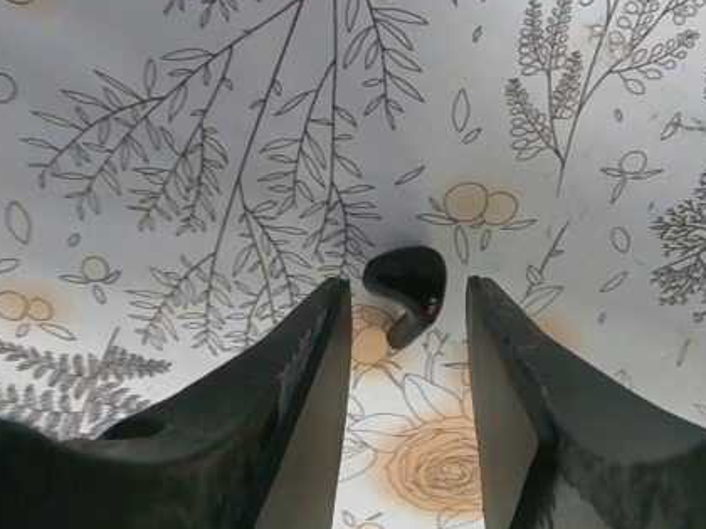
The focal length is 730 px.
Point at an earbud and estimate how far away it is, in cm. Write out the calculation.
Location: (407, 274)
Opposite edges: (394, 250), (427, 328)
Size in the image = √((427 - 394)² + (328 - 250)²) = 85 px
Real size ≈ 2.0 cm
Depth = focal length × real size / size in the image = 730 × 2.0 / 85 = 17.2 cm
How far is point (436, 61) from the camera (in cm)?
14.2
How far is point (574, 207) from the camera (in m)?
0.162
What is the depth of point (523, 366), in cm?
9.7
